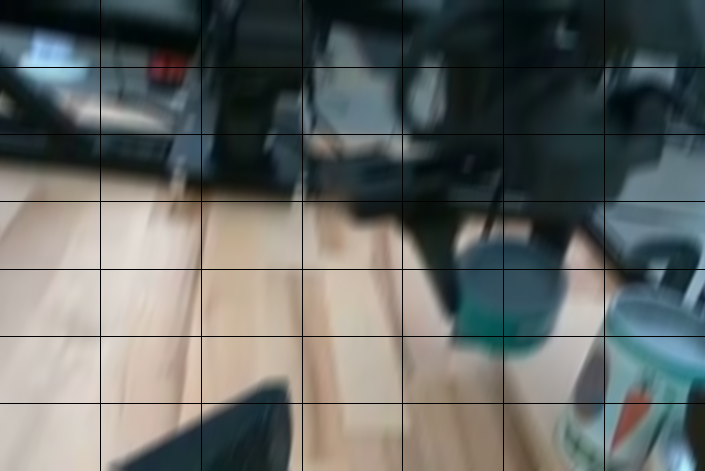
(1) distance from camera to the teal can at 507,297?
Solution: 36.1 cm
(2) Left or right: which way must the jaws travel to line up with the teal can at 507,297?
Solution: Right
